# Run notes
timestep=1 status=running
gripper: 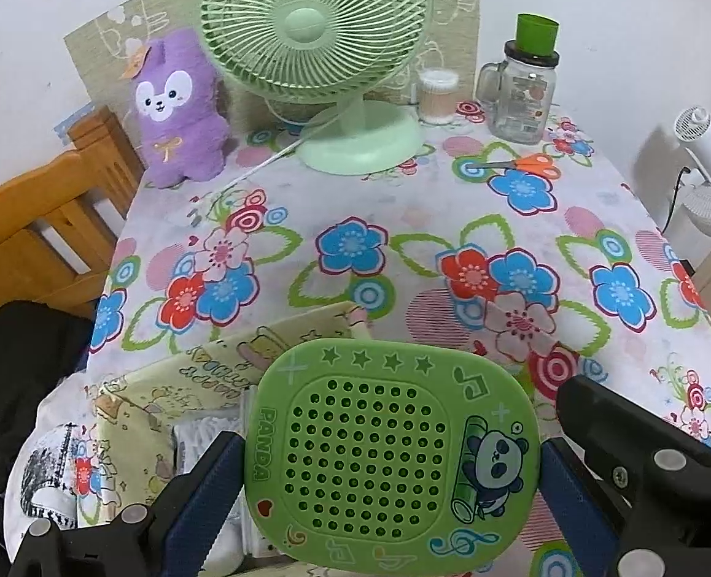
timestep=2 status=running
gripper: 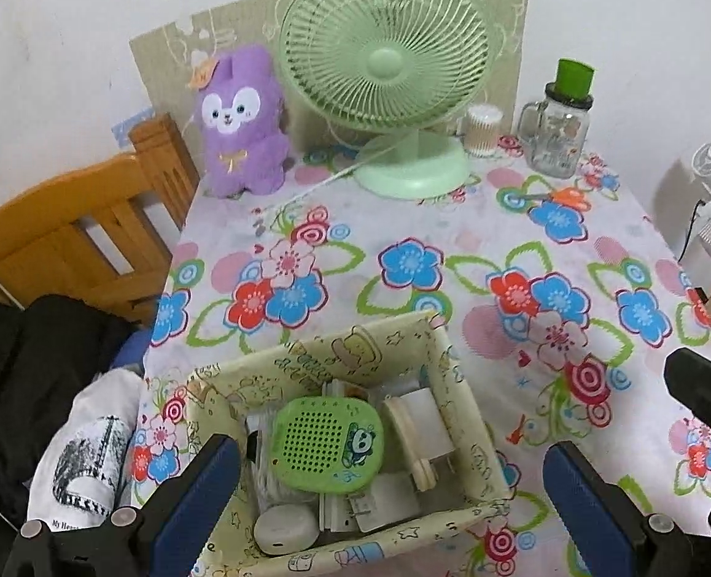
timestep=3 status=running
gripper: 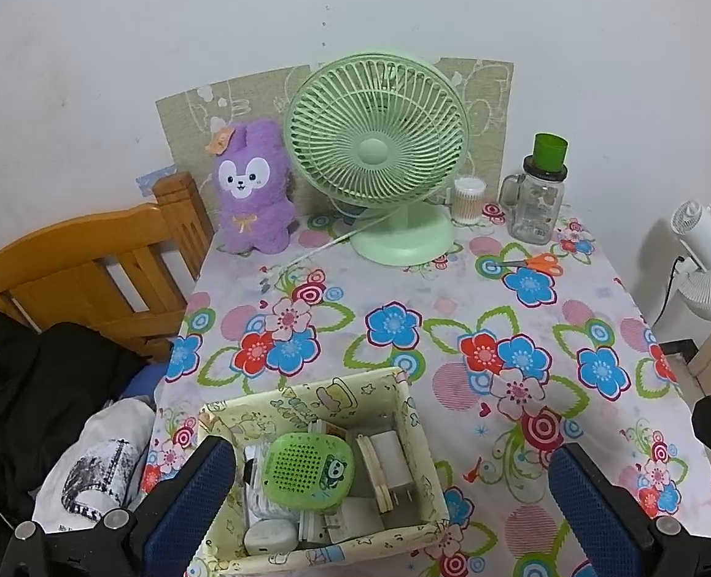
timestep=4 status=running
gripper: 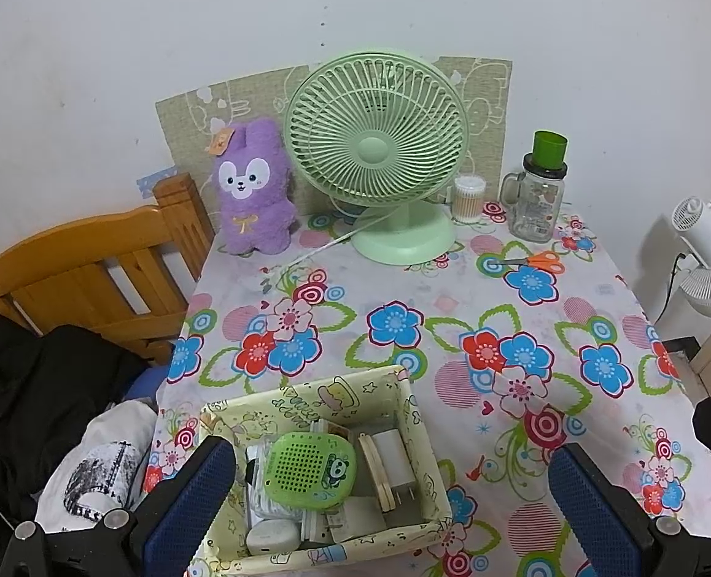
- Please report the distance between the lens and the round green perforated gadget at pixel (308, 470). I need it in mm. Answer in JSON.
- {"result_mm": 305}
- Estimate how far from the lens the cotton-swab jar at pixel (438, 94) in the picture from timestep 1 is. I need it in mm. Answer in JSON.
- {"result_mm": 469}
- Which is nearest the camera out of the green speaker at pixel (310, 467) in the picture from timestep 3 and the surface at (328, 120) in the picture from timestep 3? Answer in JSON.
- {"result": "green speaker at pixel (310, 467) in the picture from timestep 3"}
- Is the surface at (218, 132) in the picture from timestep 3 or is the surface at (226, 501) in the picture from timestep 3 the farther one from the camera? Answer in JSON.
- {"result": "surface at (218, 132) in the picture from timestep 3"}
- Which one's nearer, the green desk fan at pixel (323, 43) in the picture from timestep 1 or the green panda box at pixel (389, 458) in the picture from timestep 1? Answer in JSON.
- {"result": "green panda box"}
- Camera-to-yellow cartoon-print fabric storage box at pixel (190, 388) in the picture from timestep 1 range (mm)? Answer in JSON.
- {"result_mm": 243}
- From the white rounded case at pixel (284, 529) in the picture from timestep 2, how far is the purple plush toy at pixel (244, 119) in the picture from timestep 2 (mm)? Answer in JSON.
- {"result_mm": 489}
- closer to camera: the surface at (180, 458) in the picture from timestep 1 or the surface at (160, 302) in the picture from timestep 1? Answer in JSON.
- {"result": "surface at (180, 458) in the picture from timestep 1"}
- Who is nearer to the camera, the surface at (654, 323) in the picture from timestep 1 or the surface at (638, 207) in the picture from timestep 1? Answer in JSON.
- {"result": "surface at (654, 323) in the picture from timestep 1"}
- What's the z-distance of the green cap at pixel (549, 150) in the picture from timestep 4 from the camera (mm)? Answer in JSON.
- {"result_mm": 482}
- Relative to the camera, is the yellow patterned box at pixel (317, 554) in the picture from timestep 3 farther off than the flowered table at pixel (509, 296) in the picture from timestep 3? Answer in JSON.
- {"result": false}
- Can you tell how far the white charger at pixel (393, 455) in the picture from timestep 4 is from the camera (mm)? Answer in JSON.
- {"result_mm": 314}
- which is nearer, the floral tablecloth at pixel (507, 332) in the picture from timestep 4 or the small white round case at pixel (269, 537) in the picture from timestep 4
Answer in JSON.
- {"result": "small white round case"}
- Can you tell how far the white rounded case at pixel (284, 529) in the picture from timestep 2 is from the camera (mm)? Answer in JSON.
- {"result_mm": 233}
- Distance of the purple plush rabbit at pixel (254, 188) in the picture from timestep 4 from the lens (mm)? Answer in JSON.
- {"result_mm": 572}
